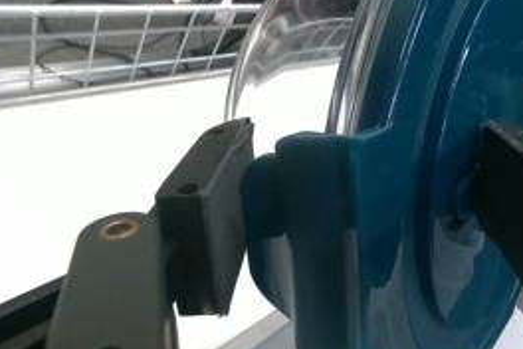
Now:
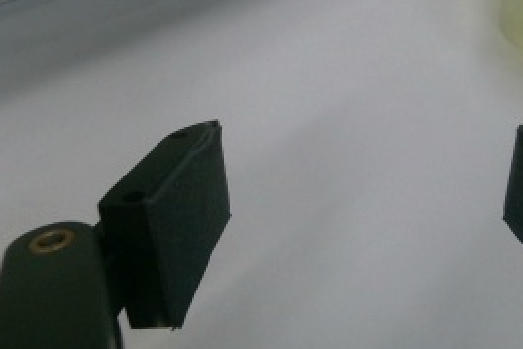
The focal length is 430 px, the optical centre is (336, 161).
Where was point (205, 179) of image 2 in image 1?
on the gripper
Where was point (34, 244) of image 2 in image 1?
on the gripper
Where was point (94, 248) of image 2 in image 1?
on the gripper
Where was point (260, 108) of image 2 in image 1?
out of view
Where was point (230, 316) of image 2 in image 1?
out of view
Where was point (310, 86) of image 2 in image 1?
out of view
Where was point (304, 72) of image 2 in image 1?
out of view
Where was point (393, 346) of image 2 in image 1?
out of view
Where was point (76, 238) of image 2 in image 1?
on the gripper
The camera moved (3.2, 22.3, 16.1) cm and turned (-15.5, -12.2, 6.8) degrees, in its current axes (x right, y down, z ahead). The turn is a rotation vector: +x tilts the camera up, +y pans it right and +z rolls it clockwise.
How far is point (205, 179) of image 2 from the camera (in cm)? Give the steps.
Same point in image 1: it moves with the camera, so can't triangulate
Depth by eye: about 9.2 cm
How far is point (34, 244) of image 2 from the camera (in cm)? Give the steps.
Same point in image 1: it moves with the camera, so can't triangulate
Depth by eye: about 6.9 cm
